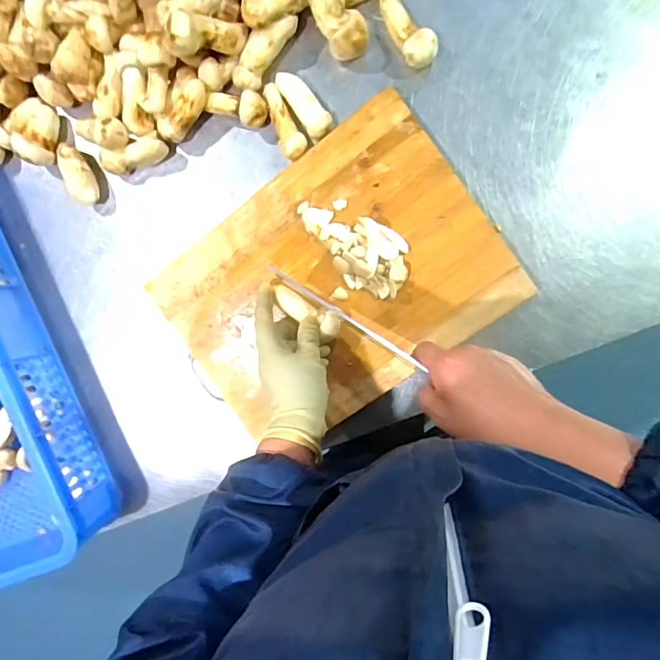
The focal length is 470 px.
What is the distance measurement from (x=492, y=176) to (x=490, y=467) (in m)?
0.381

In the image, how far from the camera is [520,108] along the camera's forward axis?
20.22 inches

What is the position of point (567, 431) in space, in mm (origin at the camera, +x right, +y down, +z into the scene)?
(168, 72, 332)

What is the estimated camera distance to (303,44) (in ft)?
1.920

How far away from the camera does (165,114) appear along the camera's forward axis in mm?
547

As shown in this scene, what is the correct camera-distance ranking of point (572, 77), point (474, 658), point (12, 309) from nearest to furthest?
1. point (474, 658)
2. point (572, 77)
3. point (12, 309)

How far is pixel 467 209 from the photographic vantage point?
52.3cm

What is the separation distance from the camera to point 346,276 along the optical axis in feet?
1.784

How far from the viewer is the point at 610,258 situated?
0.521m

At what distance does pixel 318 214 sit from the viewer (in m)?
0.542

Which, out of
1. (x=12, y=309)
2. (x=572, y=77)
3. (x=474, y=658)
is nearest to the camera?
(x=474, y=658)

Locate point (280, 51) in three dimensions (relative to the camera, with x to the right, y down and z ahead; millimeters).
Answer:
(-56, -316, 535)

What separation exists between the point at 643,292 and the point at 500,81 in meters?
0.282

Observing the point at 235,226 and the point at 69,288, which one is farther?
the point at 69,288

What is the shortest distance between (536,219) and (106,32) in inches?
20.87

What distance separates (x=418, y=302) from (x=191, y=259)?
28.2cm

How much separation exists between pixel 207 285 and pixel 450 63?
37.7cm

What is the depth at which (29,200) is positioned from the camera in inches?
24.69

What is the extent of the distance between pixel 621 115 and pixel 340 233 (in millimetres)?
328

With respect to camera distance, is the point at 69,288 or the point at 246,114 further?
the point at 69,288

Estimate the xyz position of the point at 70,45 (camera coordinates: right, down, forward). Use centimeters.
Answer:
(-29.6, -32.4, 53.7)

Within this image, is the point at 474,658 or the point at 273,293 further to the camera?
the point at 273,293

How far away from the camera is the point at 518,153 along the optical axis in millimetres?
522
